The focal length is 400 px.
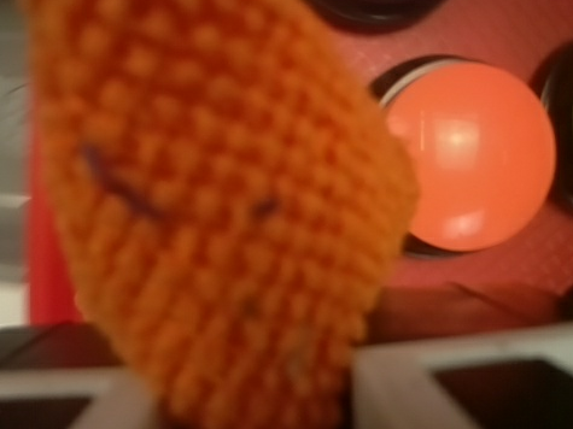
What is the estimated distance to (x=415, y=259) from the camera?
0.194 metres

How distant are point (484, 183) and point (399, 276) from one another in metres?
0.061

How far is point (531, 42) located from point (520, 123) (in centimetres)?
6.4

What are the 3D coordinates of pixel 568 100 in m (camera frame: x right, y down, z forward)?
(0.120, -0.048, 0.166)

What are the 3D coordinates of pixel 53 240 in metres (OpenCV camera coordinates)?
(-0.106, 0.012, 0.174)

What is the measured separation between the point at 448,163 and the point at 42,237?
6.93 inches

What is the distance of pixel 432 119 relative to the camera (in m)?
0.153

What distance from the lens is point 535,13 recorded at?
18.7 cm

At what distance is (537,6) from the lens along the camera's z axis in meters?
0.187

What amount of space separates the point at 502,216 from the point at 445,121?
4.4 centimetres

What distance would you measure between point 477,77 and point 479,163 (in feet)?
0.107

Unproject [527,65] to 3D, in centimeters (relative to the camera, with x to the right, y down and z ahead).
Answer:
(11.6, -7.1, 18.8)

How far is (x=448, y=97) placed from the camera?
0.499 ft

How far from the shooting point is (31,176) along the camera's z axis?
171 mm

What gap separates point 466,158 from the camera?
0.155 meters

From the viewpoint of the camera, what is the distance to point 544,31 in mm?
187

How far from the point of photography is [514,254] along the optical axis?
0.644 feet
